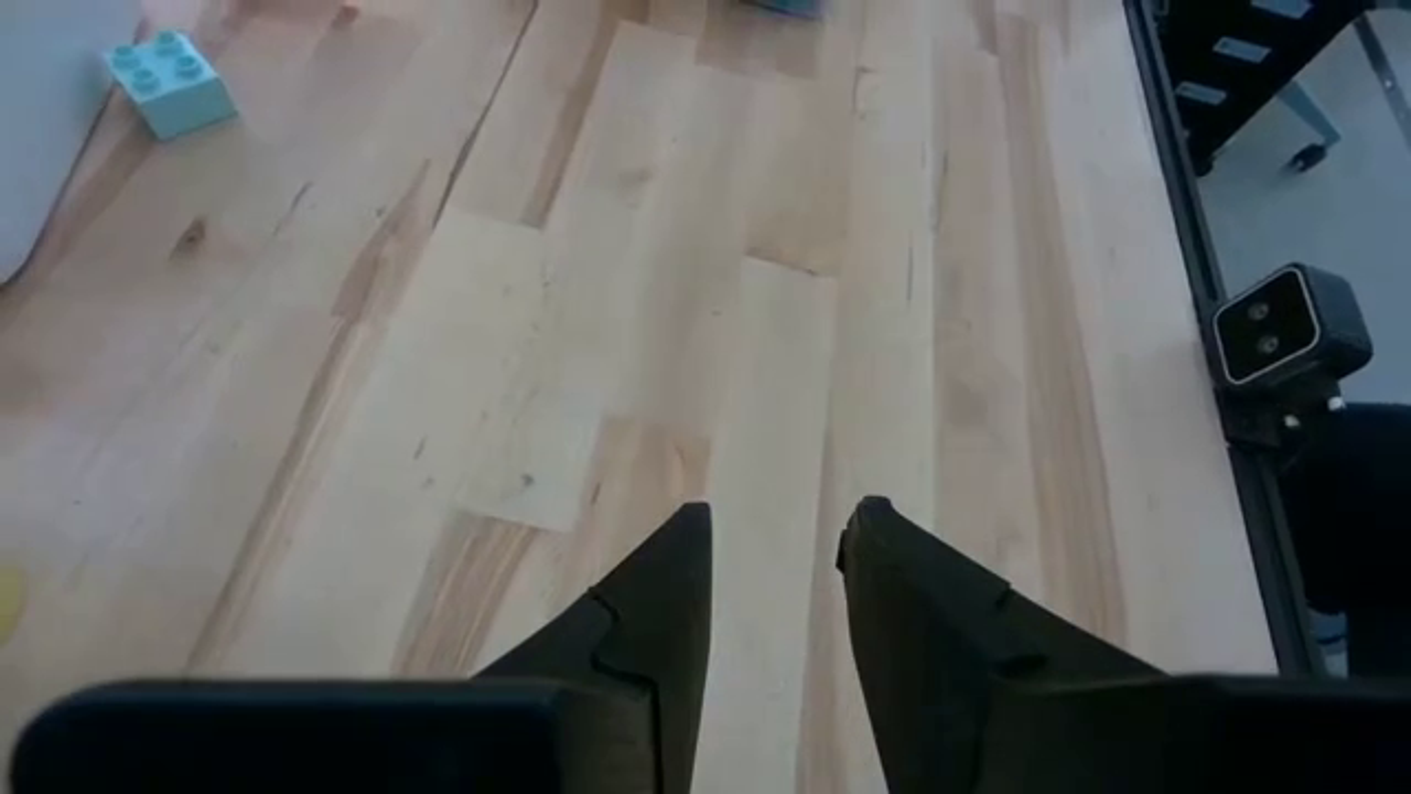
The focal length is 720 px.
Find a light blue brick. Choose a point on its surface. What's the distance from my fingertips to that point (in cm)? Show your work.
Where the fingertips would meet: pixel (777, 528), depth ≈ 11.0 cm
Light blue brick: pixel (168, 78), depth ≈ 28.6 cm
Forward = object depth − fingertip depth = 28.6 − 11.0 = 17.6 cm
Right of the fingertips ≈ -23.0 cm
Down from the fingertips ≈ -15.1 cm
Straight-line distance = √(forward² + right² + down²) = √(17.6² + (-23.0)² + (-15.1)²) = 32.7 cm
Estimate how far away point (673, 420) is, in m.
0.277
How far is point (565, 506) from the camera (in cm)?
25.4
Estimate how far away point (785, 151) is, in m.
0.358
